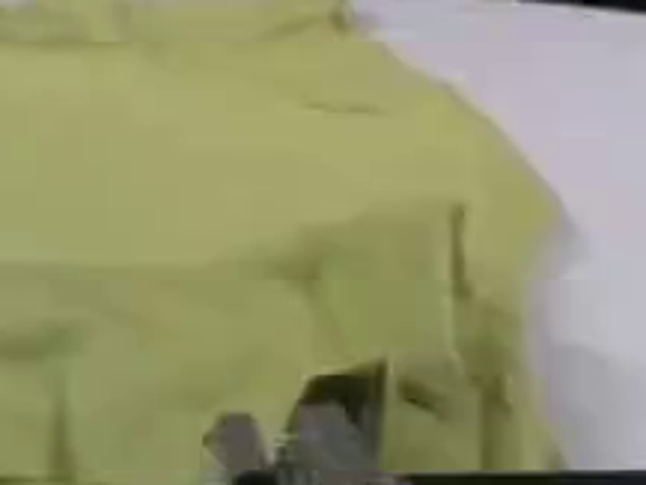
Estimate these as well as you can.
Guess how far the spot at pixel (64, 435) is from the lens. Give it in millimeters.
246

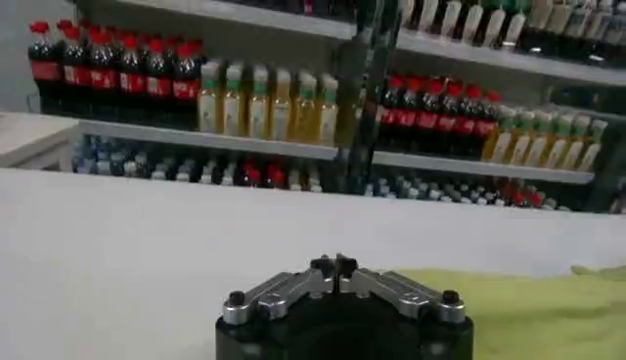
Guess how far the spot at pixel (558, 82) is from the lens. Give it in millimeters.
1395

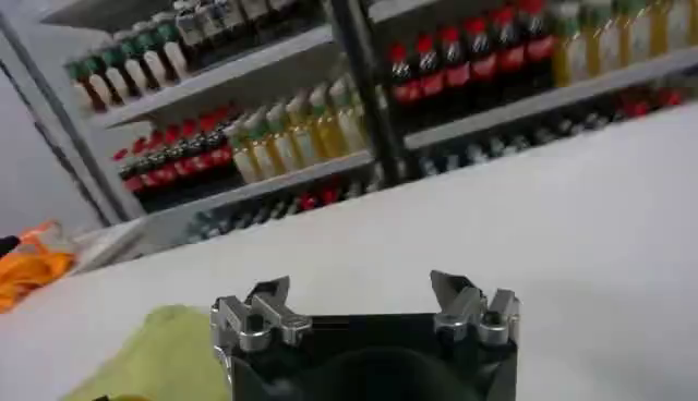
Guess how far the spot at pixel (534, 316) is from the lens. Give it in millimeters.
278

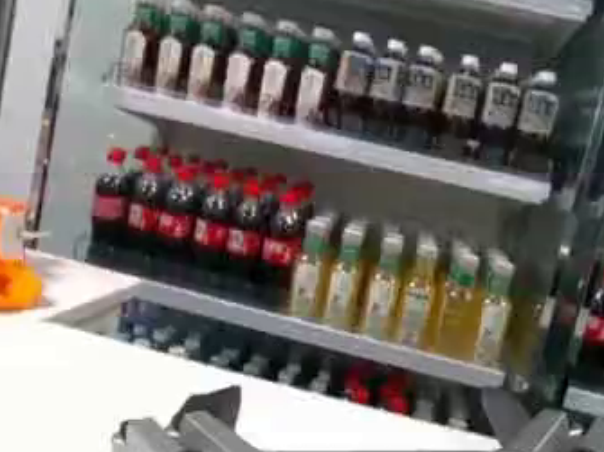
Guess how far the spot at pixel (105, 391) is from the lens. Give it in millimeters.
526

